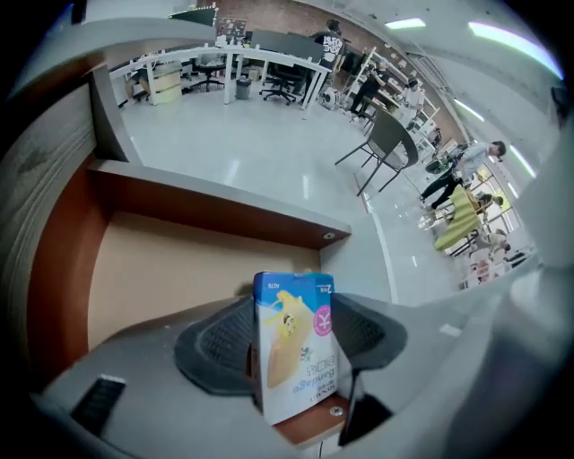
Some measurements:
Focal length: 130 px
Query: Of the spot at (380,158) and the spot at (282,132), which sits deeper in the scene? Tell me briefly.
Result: That's the spot at (282,132).
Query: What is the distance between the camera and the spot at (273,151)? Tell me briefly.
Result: About 112.7 cm from the camera.
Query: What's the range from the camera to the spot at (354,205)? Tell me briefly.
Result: Somewhere near 112.9 cm.
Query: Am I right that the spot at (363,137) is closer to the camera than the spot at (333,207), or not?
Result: No
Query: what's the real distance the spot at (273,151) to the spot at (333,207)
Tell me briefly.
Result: roughly 73.3 cm
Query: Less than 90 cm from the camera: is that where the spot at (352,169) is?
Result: No
